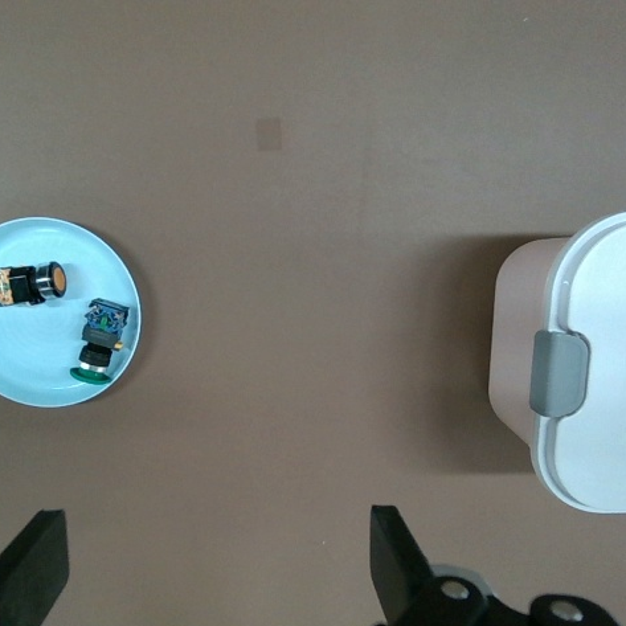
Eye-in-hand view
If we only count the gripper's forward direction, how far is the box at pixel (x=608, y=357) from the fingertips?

20.8 centimeters

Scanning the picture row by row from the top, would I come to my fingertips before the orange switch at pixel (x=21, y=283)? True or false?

False

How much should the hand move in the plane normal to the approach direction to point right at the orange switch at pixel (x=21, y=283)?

Left by 20.6 centimeters, up by 7.1 centimeters

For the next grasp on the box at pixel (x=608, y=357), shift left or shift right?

Right

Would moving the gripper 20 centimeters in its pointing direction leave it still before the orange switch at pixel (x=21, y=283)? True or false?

True

